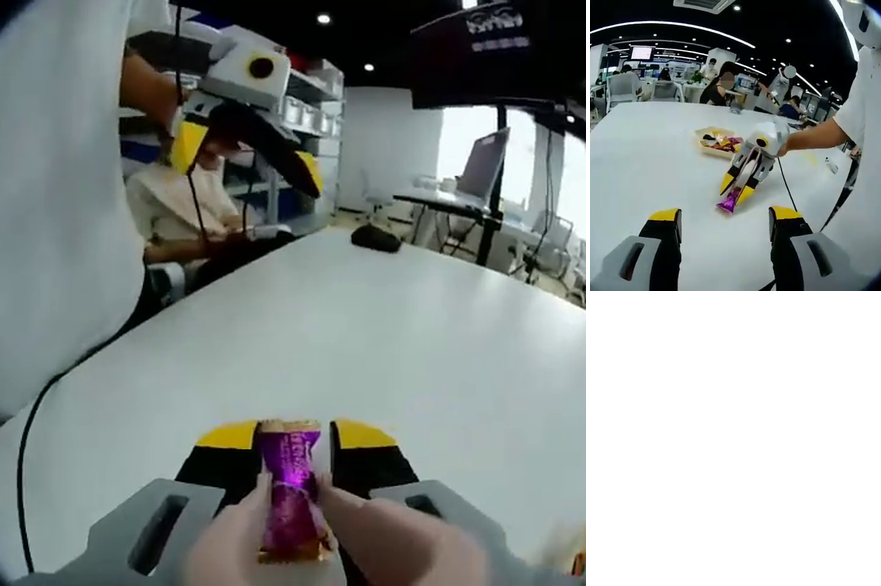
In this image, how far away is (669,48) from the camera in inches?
162.49

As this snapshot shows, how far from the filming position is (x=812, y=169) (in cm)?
56.2

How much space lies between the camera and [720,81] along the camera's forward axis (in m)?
1.100

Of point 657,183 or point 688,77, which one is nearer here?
point 657,183

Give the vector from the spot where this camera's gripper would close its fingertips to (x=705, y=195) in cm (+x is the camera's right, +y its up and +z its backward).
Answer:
(-5.5, -6.4, -15.9)

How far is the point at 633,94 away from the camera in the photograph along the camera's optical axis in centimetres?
120.4

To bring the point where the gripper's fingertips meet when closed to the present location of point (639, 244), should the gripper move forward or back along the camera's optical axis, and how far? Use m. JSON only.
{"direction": "back", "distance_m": 0.082}

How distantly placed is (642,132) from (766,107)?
1.469 metres

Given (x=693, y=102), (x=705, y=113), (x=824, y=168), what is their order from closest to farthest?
(x=824, y=168)
(x=705, y=113)
(x=693, y=102)

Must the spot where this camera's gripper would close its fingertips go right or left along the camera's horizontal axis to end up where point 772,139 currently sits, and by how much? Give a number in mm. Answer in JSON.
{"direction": "right", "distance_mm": 88}

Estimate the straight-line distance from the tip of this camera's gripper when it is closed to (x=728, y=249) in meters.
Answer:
0.149

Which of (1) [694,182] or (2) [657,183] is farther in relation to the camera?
(1) [694,182]

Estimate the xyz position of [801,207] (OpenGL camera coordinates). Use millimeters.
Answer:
(208, -184, -323)

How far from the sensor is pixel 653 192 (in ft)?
0.771

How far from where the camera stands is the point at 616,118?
1.509 feet

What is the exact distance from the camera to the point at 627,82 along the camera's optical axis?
3.478ft

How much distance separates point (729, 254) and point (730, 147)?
0.365 metres

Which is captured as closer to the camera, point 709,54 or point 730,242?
point 730,242

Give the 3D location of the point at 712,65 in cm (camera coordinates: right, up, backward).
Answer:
(-66.1, 257.3, -348.3)

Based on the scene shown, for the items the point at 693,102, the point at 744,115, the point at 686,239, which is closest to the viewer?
the point at 686,239

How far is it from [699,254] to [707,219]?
81 mm

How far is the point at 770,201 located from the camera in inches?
12.55

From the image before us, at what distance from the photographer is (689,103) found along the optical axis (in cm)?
100.3

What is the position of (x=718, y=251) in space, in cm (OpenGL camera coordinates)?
(-2.4, -19.1, -17.1)

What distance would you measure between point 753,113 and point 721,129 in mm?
781

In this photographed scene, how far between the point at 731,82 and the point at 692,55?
544.8 cm

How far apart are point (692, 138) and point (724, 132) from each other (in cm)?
15.2
